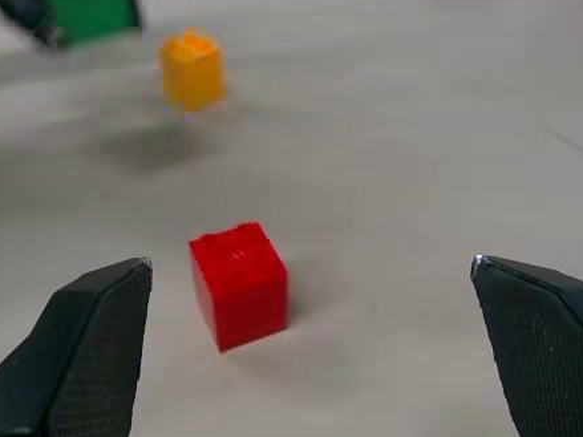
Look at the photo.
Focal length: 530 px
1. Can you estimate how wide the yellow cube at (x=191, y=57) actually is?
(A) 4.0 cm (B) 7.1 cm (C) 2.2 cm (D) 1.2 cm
(A) 4.0 cm
